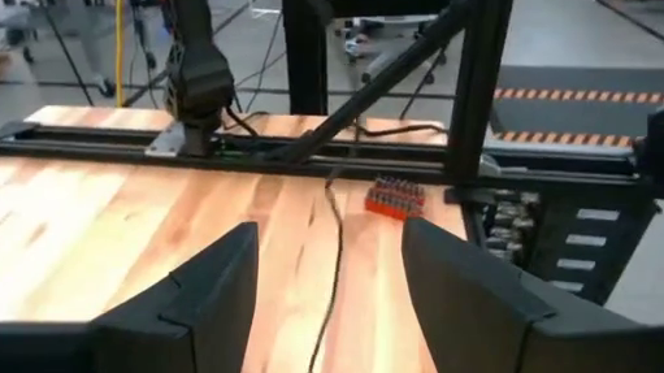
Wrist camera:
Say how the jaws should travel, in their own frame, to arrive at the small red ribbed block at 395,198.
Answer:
11.1 centimetres to the right / 16.0 centimetres down / 38.1 centimetres forward
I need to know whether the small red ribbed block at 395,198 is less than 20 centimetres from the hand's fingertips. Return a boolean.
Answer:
false
